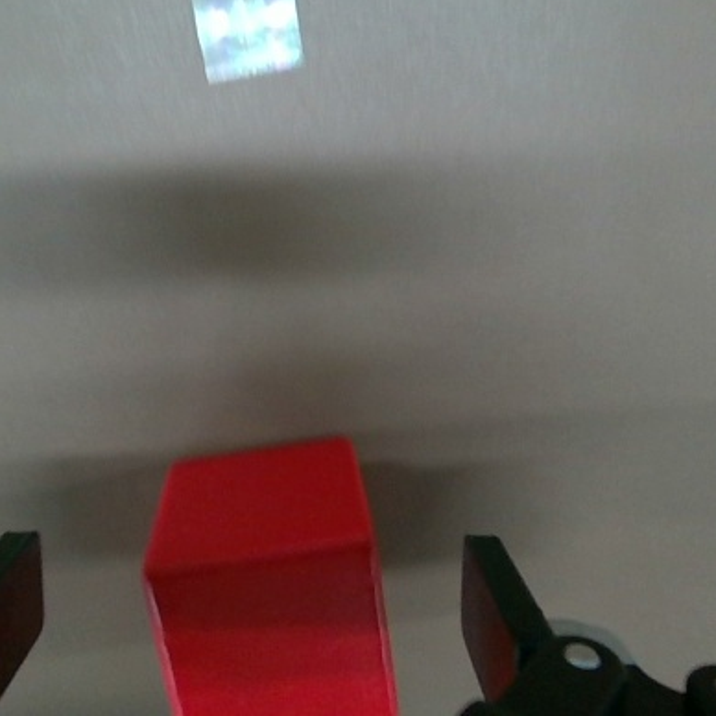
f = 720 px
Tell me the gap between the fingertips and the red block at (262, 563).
0.017 meters
